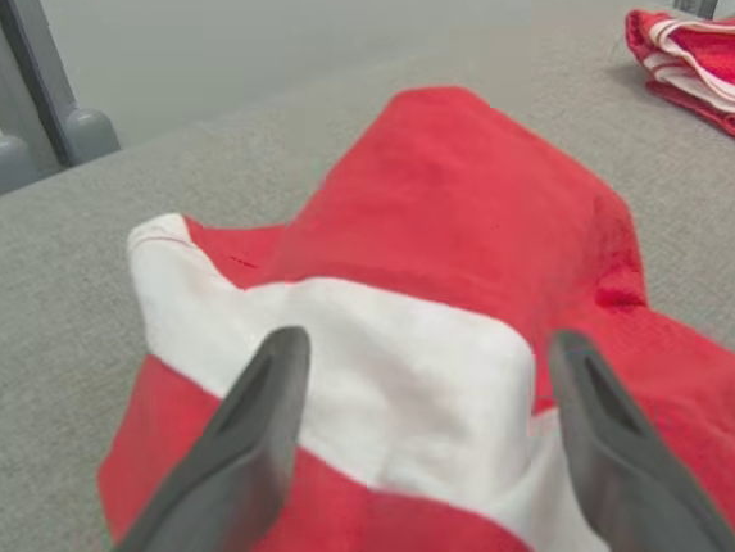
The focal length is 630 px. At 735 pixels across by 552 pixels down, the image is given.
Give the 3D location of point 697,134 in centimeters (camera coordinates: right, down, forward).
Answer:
(17.9, -7.8, 32.5)

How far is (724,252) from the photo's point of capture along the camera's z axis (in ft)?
0.838

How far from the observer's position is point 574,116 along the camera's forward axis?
33.7cm

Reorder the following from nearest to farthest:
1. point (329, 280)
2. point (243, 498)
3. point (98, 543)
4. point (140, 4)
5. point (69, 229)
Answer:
point (243, 498) < point (329, 280) < point (98, 543) < point (69, 229) < point (140, 4)

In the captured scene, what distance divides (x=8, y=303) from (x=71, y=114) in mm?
379

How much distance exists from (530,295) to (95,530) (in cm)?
13.8

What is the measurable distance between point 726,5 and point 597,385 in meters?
1.236

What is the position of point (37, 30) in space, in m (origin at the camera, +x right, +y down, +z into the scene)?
(-0.254, -0.190, 0.520)

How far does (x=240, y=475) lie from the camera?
0.077 meters

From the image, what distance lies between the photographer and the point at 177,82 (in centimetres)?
61.4

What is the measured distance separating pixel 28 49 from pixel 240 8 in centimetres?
18.1

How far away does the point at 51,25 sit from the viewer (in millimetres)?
523

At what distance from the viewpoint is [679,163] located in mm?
304

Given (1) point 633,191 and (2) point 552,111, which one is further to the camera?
(2) point 552,111

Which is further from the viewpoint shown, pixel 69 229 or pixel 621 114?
pixel 621 114

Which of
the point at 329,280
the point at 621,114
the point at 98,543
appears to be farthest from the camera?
the point at 621,114

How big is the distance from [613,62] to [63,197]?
1.054 ft

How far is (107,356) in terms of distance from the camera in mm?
222

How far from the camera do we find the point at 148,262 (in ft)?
0.508

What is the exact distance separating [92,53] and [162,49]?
58mm

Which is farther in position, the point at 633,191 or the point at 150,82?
the point at 150,82

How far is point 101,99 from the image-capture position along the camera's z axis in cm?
58.0

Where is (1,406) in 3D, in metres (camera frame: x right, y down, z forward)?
(-0.116, 0.042, 0.210)
